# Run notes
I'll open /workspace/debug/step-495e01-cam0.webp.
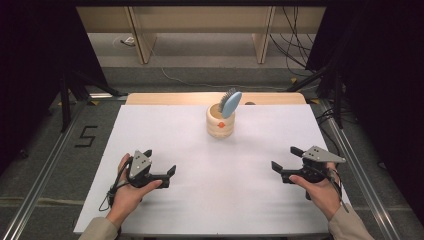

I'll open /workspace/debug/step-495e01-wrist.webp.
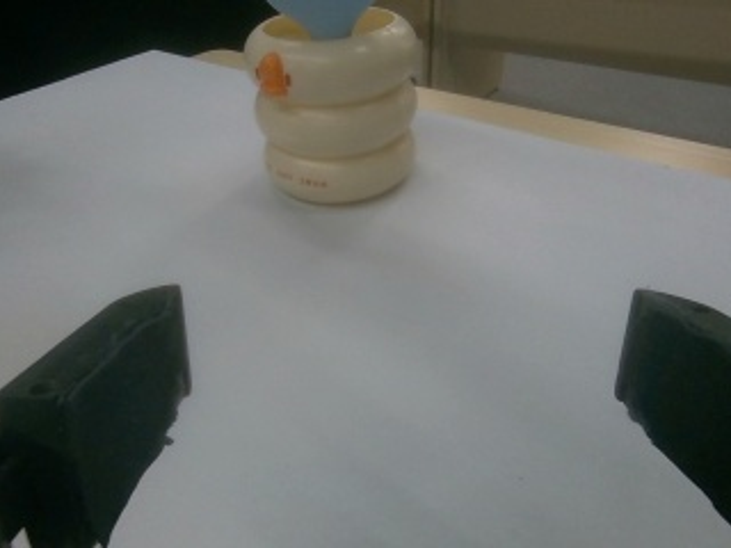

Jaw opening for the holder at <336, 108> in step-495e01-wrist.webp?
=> ~3.8 inches.
